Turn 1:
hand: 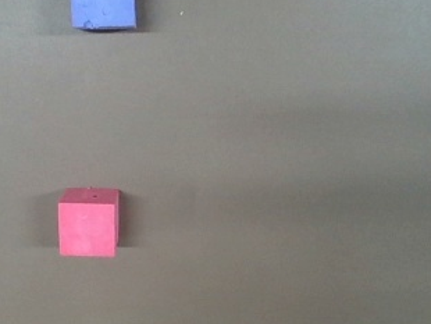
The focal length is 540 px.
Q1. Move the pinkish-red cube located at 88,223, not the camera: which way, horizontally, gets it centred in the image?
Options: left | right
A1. right

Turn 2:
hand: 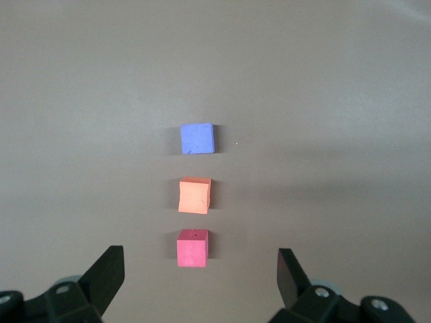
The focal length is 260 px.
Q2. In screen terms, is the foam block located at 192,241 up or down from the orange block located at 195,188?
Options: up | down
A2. down

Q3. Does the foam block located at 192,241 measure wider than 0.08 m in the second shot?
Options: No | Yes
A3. No

